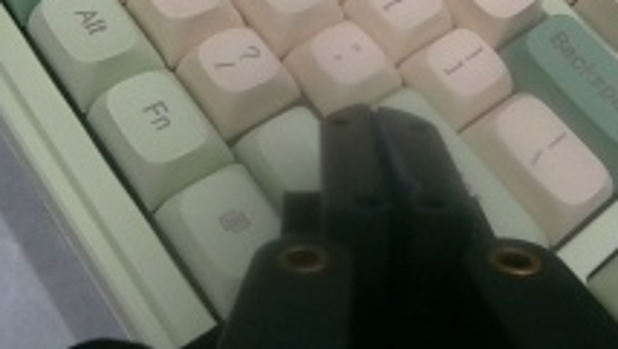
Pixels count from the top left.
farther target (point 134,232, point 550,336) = point 134,232
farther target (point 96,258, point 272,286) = point 96,258
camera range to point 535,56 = 12.4 centimetres
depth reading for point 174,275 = 10.5 centimetres
